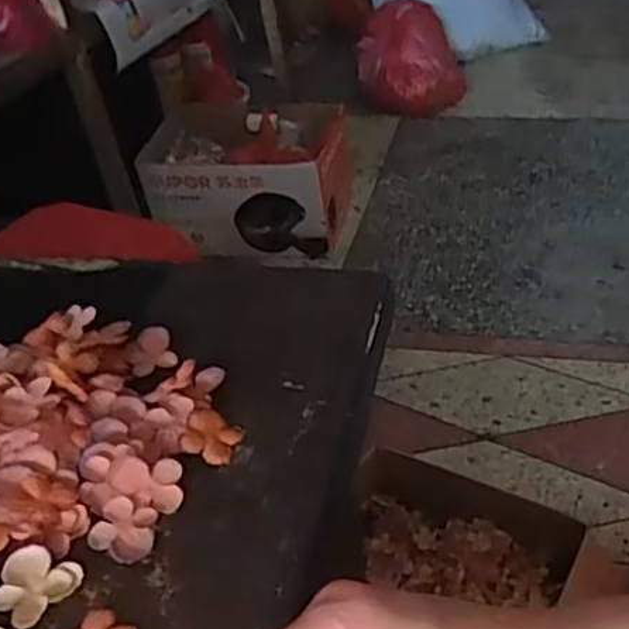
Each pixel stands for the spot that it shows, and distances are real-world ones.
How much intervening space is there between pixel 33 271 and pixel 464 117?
2.026m

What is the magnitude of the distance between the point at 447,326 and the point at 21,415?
4.512 feet

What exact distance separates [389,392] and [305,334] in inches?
41.82

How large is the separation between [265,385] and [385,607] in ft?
0.753

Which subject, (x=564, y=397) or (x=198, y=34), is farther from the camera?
(x=198, y=34)

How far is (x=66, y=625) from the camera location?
0.369 metres

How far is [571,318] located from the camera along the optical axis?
1.692 meters

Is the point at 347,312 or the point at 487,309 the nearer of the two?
the point at 347,312

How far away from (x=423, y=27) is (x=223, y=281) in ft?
7.062

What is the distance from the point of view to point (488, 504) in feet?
3.447

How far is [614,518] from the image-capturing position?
4.099 feet

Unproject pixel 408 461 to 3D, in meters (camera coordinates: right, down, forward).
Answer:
(0.132, 0.205, 1.072)

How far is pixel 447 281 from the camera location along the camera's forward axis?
1.852 meters

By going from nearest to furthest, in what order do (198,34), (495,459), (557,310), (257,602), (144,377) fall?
(257,602) < (144,377) < (495,459) < (557,310) < (198,34)

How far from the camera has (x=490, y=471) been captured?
53.43 inches

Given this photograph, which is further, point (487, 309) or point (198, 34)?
point (198, 34)

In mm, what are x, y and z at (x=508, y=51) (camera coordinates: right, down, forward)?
(661, -888, 2635)

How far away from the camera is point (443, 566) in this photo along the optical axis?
0.991 m

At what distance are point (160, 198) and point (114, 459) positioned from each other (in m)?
1.595

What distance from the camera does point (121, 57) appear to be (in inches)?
70.11

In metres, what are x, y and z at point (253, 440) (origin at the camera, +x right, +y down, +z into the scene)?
(-0.033, 0.071, 0.445)

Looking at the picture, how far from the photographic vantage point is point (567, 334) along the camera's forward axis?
164.3 cm

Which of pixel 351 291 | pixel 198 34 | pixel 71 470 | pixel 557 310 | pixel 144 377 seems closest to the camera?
pixel 71 470
